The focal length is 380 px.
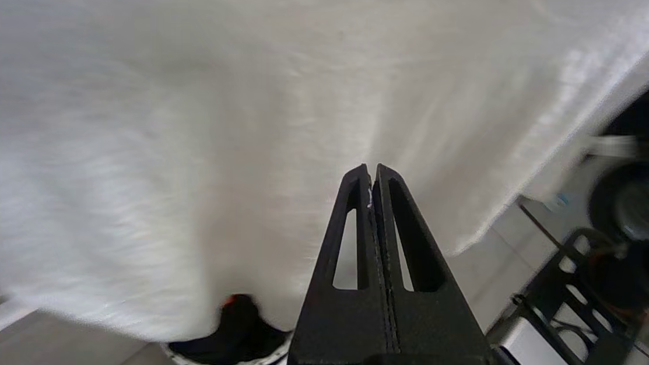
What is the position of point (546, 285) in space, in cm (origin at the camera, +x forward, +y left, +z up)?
(49.0, -29.4, -13.7)

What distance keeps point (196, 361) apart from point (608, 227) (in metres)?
1.305

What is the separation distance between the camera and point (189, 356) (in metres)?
0.808

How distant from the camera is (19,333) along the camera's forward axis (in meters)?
1.000

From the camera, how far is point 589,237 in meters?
0.534

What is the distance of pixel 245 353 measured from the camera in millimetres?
842

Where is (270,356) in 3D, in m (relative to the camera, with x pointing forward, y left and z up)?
(0.840, 0.120, -0.388)

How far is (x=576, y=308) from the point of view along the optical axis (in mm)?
483

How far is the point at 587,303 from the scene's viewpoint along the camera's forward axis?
0.486 meters

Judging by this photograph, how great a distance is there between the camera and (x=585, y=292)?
49.1cm

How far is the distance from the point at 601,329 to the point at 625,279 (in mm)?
76

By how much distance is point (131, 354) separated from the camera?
1036mm

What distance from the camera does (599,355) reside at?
45.7 cm

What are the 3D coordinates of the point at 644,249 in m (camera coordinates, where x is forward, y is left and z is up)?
(0.446, -0.390, -0.082)
